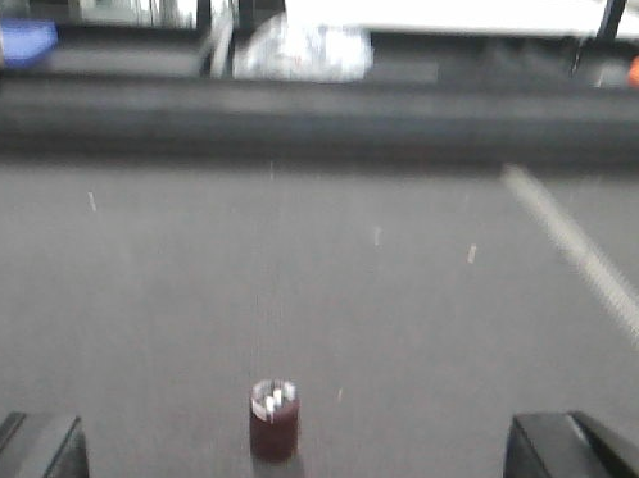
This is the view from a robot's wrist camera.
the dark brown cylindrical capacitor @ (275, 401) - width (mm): 29
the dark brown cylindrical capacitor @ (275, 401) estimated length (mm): 51
